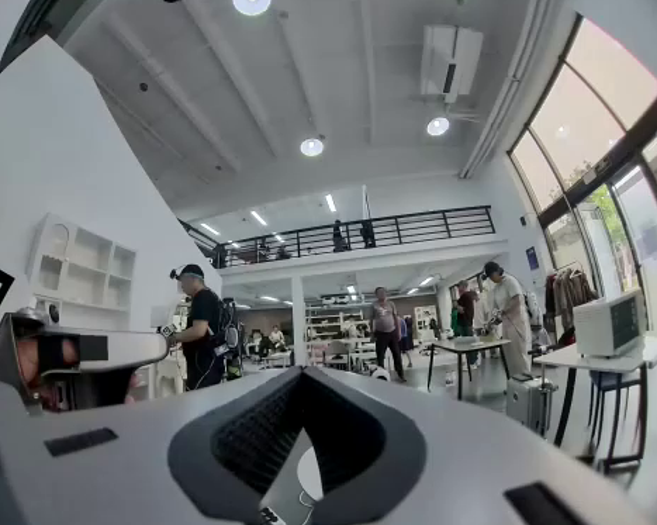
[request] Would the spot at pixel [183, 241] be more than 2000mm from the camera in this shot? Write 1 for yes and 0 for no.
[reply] 1
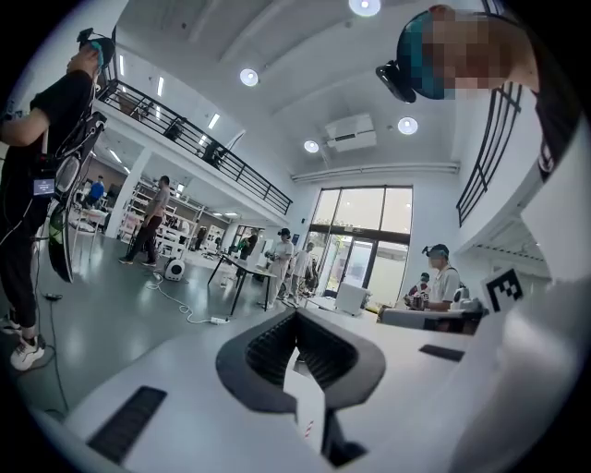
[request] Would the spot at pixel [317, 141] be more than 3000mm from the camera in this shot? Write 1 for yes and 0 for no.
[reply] 1
